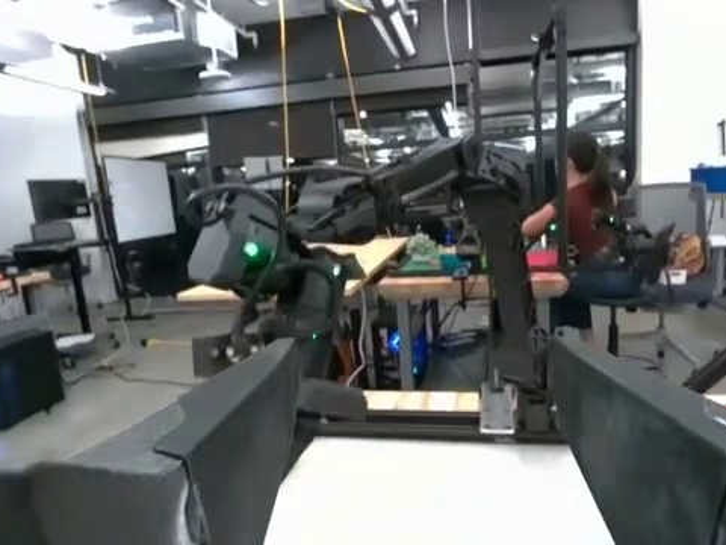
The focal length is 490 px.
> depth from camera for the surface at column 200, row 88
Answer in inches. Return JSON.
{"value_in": 188.8}
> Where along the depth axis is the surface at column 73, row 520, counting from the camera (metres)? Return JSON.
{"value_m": 0.041}
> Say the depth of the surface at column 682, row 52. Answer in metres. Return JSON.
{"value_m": 4.068}
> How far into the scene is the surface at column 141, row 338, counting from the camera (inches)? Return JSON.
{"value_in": 180.4}
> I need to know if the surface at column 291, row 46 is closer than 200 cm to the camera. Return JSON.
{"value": false}
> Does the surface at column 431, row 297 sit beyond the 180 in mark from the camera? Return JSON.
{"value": false}
